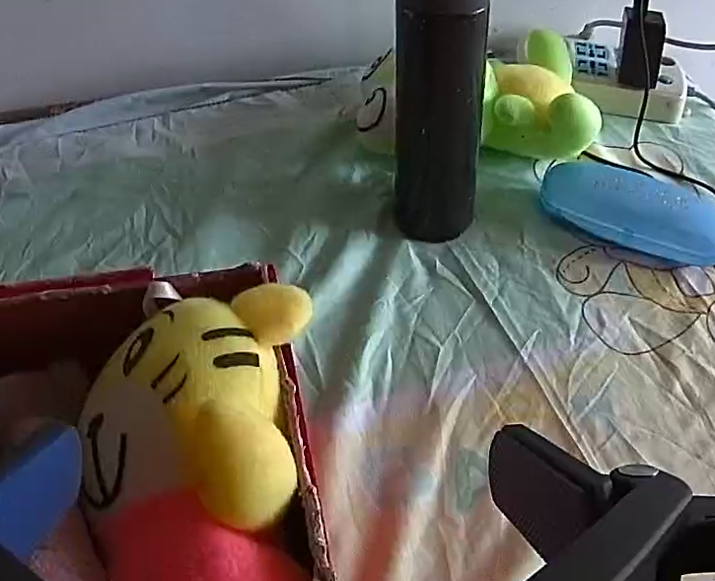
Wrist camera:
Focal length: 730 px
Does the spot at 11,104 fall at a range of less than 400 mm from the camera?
No
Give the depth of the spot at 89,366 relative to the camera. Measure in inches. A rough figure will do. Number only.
13
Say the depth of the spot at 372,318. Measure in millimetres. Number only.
483
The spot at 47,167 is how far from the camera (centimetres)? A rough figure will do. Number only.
60
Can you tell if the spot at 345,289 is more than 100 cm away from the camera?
No
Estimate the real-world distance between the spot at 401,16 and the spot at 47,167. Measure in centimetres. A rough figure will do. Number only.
35
